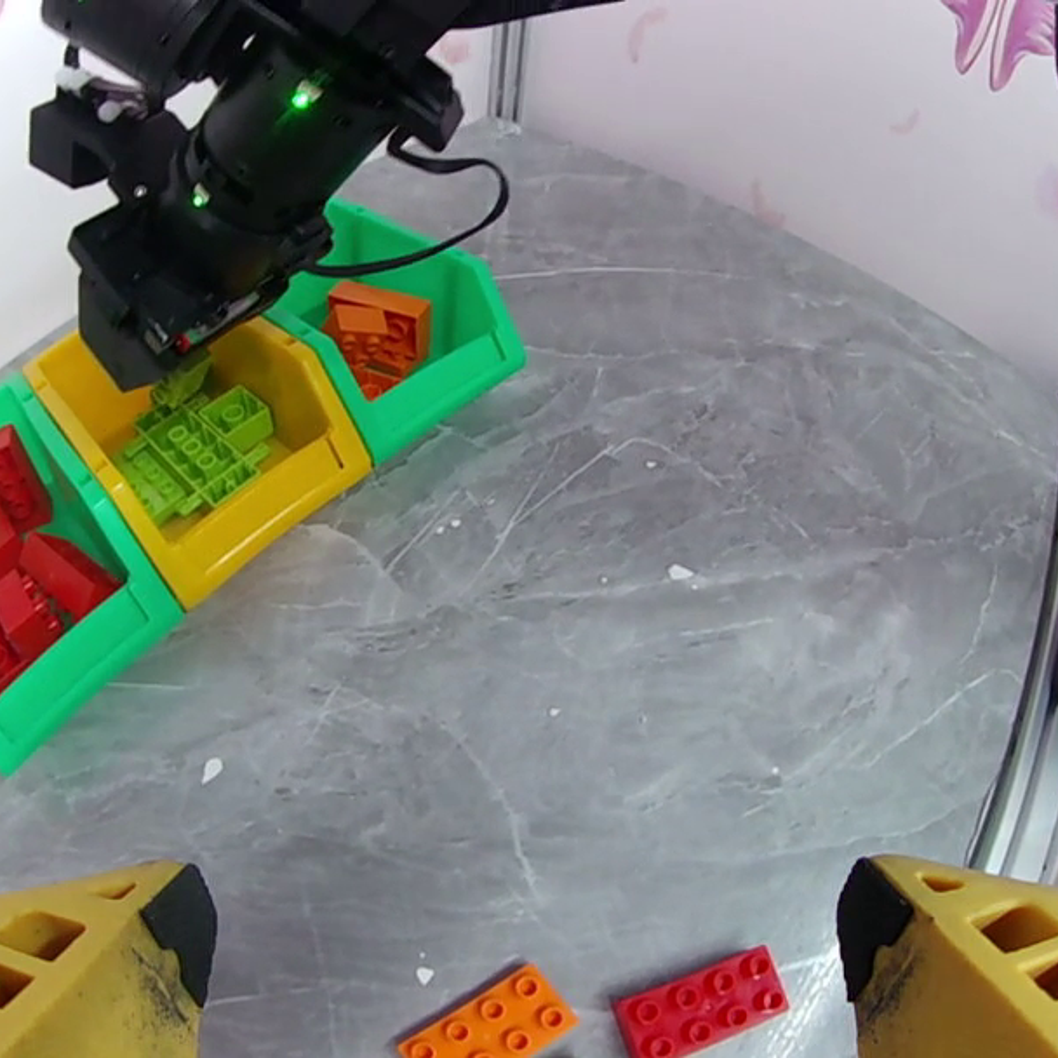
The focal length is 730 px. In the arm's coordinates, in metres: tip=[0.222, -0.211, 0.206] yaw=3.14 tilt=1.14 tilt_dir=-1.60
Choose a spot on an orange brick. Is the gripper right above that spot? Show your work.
Orange brick: at (519, 1015)
Spot straight below the gripper: (495, 987)
Gap right in the picture ≈ 0.009 m
Gap up in the picture ≈ -0.011 m
Picture right, in the arm's axes = (cos(yaw), sin(yaw)) = (cos(3.14), sin(3.14)) = (-1.000, 0.002)
Picture up, in the arm's axes = (-sin(yaw), cos(yaw)) = (-0.002, -1.000)
Move = gap right × picture right + gap up × picture up = 0.009 × (-1.000, 0.002) + (-0.011) × (-0.002, -1.000) = (-0.009, 0.011) m
Target = tip + move = (0.222, -0.211) + (-0.009, 0.011) = (0.213, -0.200) m
Distance to move = √((-0.009)² + 0.011²) = 0.014 m
Lined up (within 0.02 m)? 0.014 < 0.02, so yes
